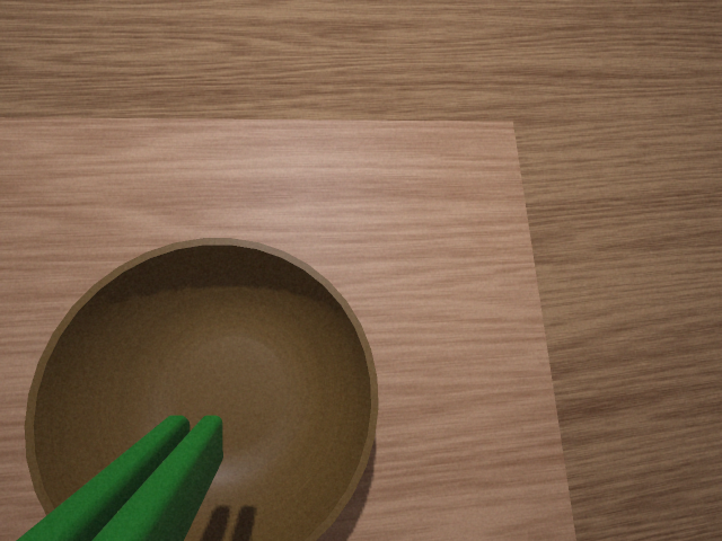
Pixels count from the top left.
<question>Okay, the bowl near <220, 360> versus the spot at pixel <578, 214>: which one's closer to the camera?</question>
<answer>the bowl near <220, 360></answer>
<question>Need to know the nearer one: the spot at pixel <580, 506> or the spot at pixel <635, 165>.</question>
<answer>the spot at pixel <580, 506></answer>
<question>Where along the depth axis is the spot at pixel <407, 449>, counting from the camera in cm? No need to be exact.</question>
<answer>about 19 centimetres</answer>
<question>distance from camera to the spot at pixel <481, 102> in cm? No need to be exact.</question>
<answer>about 24 centimetres</answer>
